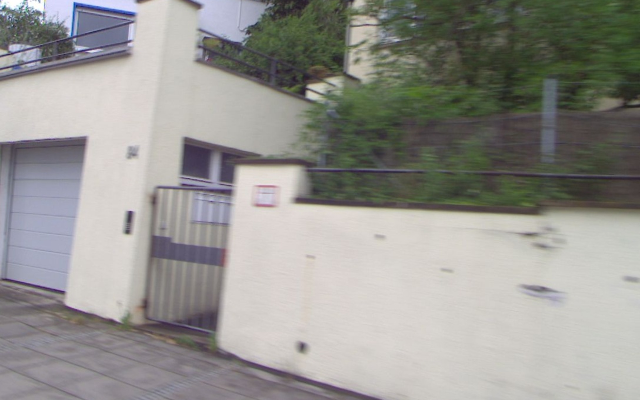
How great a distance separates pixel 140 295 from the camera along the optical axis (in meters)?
6.33

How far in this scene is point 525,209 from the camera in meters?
4.92

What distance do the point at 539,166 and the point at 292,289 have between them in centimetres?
230

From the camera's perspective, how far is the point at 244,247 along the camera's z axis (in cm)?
562

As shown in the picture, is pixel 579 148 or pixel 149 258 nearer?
pixel 579 148

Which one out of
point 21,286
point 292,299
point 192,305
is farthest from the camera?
point 21,286

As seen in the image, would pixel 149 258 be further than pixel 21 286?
No

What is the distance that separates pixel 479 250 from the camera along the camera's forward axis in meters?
4.77

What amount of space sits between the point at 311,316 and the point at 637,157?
285cm

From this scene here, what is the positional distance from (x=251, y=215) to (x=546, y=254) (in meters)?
2.57

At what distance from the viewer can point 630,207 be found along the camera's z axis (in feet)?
15.8

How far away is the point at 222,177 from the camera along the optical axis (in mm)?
7563

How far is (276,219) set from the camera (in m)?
5.51

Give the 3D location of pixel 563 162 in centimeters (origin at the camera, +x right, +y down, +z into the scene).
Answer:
(192, -29, 500)

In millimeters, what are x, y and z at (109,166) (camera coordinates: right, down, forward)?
(-2536, -394, 6714)

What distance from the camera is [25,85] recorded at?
7.93 m

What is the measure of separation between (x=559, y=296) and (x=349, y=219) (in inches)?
67.1

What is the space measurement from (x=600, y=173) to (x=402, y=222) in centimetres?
153

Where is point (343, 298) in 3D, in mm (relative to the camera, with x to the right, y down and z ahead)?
(189, 828, 5122)

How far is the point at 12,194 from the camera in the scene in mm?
8515

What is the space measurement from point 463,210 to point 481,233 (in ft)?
0.71

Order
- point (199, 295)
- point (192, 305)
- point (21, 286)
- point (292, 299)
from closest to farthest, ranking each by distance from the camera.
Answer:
point (292, 299) → point (199, 295) → point (192, 305) → point (21, 286)

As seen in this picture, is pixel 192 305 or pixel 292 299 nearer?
pixel 292 299
